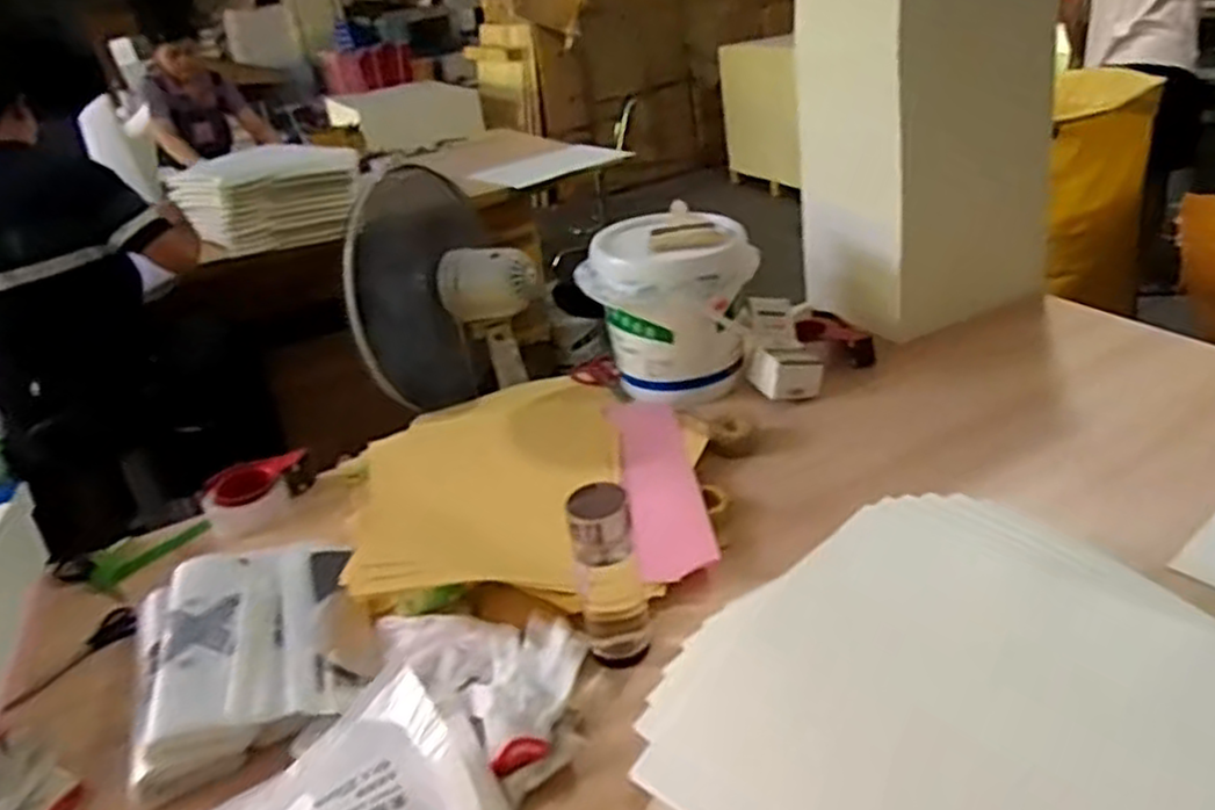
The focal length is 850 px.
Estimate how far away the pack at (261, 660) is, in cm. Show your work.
Edges: (347, 549), (144, 809)
Real size ≈ 35.4 cm
Size in the image = √((347 − 144)² + (809 − 549)²) = 330 px
Distance = focal length × real size / size in the image = 850 × 35.4 / 330 = 91.2 cm
